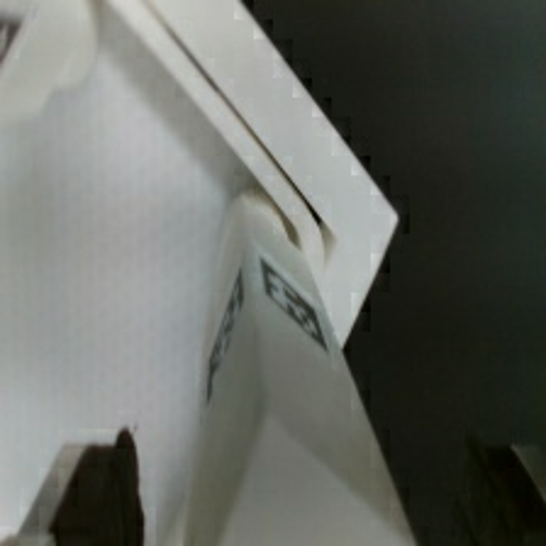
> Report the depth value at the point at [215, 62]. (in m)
It's 0.157 m away.
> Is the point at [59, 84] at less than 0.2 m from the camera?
yes
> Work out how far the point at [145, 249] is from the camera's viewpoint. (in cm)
Depth: 19.2 cm.
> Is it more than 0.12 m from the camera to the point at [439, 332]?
yes
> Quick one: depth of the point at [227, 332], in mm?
Maybe 107 mm.
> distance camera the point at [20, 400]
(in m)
About 0.196 m from the camera.
